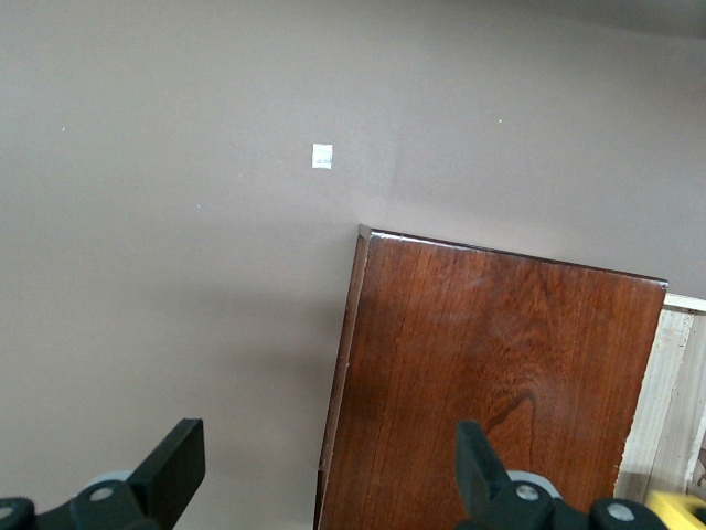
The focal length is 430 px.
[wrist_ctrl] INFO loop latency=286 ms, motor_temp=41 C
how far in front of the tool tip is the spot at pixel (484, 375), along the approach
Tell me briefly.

About 0.190 m, forward only.

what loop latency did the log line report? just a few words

286 ms

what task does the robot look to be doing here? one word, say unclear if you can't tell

Unclear

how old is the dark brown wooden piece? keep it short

Can't tell from the photo

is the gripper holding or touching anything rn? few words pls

Nothing visible between the jaws

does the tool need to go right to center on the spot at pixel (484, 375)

yes

